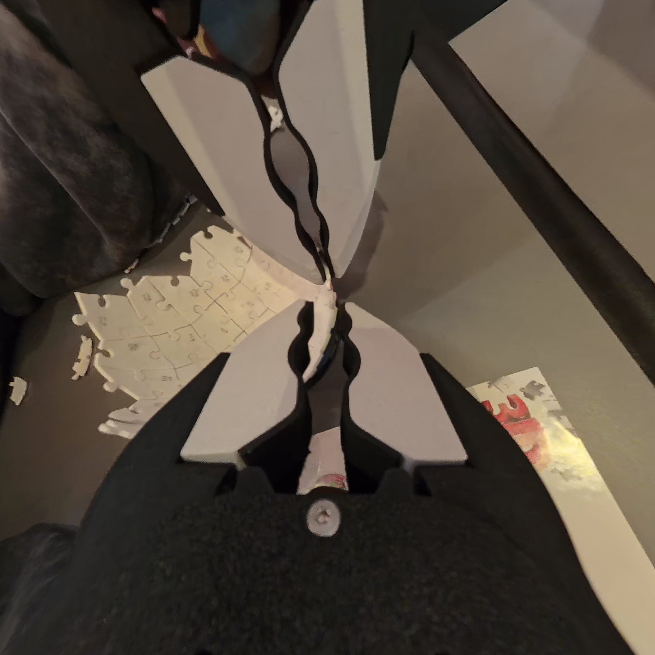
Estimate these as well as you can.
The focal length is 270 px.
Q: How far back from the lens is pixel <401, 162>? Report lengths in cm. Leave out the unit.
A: 19.3
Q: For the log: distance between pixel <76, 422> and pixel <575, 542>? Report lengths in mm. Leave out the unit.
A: 385
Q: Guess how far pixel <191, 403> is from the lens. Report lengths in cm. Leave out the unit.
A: 7.5
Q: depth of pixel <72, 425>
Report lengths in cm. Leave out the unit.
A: 27.5
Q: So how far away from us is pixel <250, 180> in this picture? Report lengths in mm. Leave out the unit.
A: 96
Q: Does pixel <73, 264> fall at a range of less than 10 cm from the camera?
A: No.
